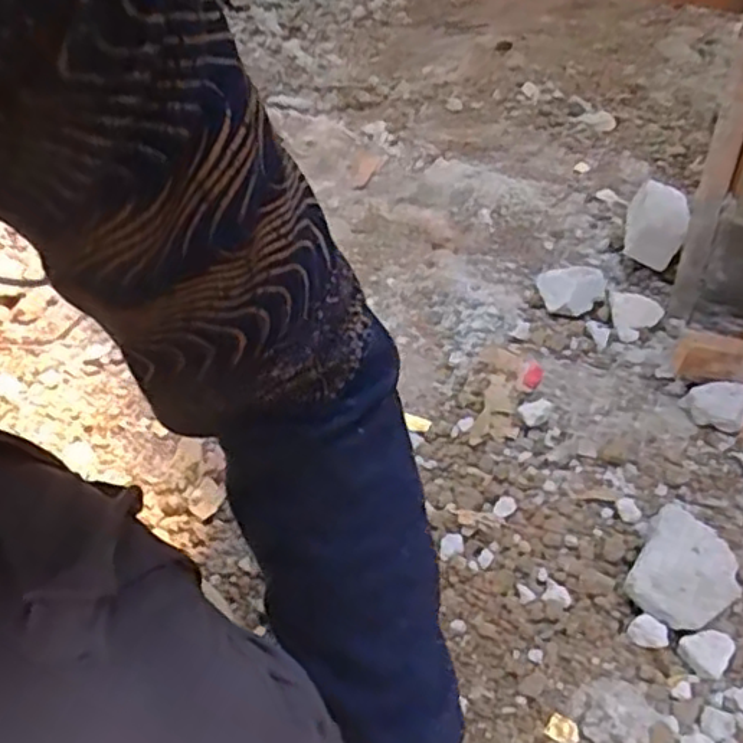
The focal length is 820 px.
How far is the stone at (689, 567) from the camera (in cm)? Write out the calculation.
Endpoints: (648, 529), (740, 595)
True size ≈ 7.8 cm
Size in pixels = sqrt((740 - 648)^2 + (595 - 529)^2) = 113 px
Distance from the camera = focal length * true size / size in pixels = 820 * 7.8 / 113 = 56.6 cm
